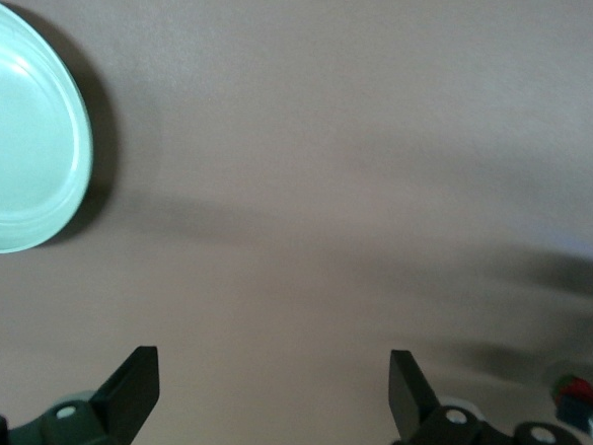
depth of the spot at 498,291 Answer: 33.3 cm
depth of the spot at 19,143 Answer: 31.7 cm
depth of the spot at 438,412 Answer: 10.7 cm
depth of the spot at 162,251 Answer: 34.2 cm
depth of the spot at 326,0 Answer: 27.6 cm
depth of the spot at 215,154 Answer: 31.4 cm
